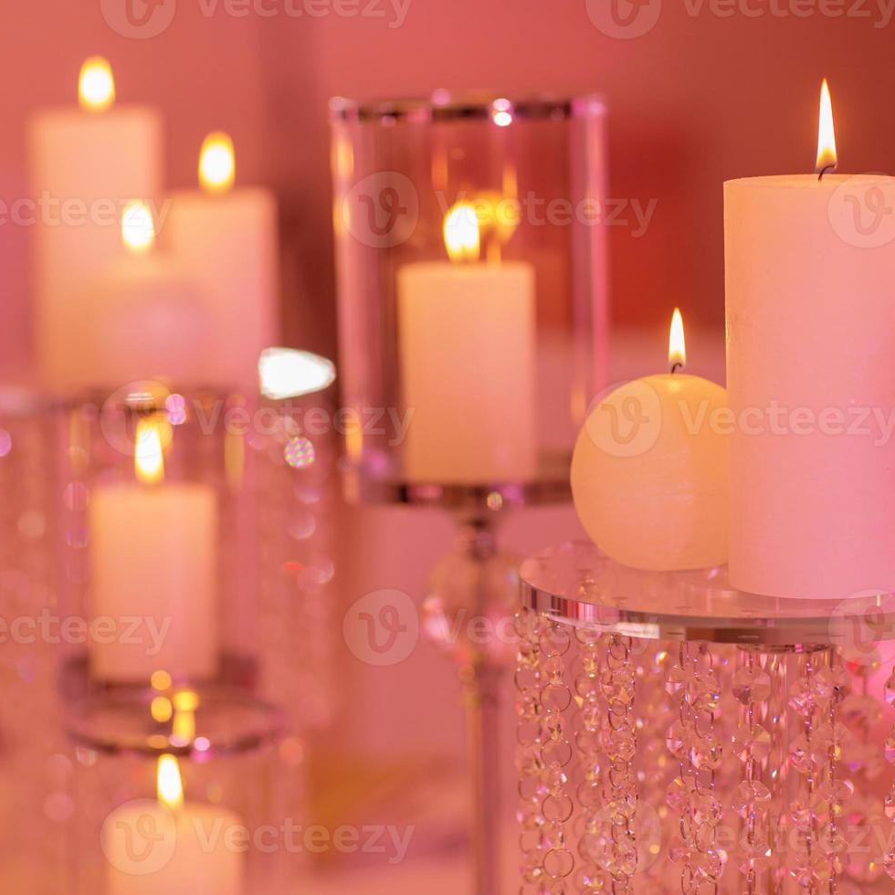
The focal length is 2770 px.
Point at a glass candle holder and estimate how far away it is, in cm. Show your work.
Pixel: (468, 290)
Edge pixels: (456, 500), (477, 97)
Size in pixels = √((477 − 456)² + (500 − 97)²) = 404 px
Actual size ≈ 19.9 cm
Depth = focal length × actual size ÷ size in pixels = 2770 × 19.9 ÷ 404 = 136.4 cm
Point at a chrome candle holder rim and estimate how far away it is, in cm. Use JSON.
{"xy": [769, 616], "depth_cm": 102.4}
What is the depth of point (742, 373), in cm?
105.4
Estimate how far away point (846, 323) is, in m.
1.039
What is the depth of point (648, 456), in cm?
110.2
